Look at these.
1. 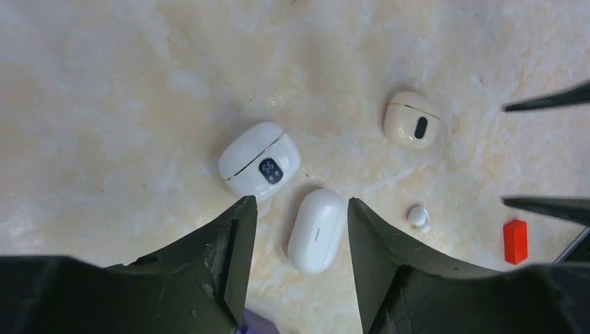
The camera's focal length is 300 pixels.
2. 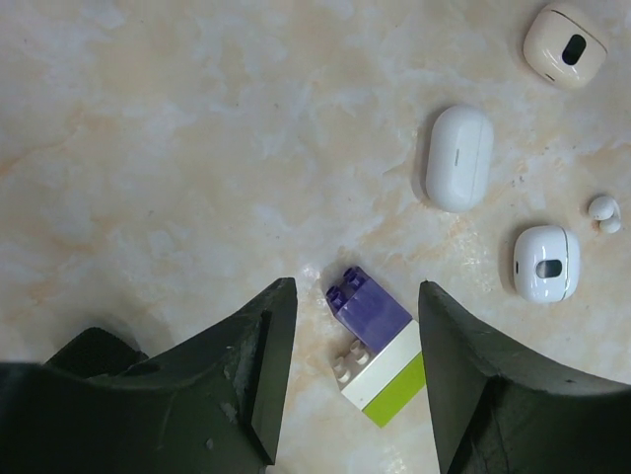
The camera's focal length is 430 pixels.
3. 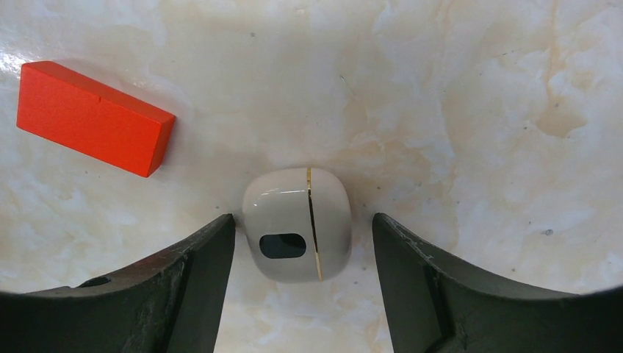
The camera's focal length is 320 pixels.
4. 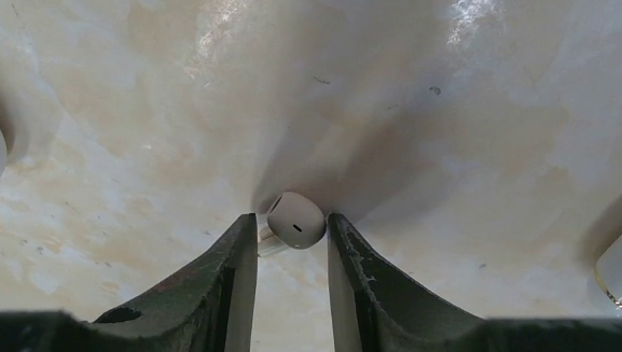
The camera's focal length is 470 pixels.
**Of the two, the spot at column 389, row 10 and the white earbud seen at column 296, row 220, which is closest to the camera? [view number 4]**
The spot at column 389, row 10.

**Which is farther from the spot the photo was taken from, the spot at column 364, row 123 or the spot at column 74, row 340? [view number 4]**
It's the spot at column 364, row 123.

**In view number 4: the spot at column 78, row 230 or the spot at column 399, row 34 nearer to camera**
I'd say the spot at column 399, row 34.

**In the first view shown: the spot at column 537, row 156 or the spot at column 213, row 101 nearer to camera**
It looks like the spot at column 213, row 101 is nearer.

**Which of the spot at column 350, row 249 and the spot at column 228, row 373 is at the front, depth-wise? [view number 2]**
the spot at column 228, row 373

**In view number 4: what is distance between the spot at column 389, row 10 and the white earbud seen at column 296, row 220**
Best guess: 7 cm.

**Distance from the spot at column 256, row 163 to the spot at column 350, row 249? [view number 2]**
The distance is about 8 cm.

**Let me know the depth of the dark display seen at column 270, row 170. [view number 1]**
20 cm or so.

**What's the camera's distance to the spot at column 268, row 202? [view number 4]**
Depth: 15 cm.

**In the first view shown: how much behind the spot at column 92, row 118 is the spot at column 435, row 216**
14 cm more distance.

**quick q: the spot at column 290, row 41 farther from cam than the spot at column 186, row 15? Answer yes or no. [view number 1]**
Yes

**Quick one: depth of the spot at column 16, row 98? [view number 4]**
The spot at column 16, row 98 sits about 14 cm away.

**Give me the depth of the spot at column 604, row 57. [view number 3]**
12 cm, roughly.

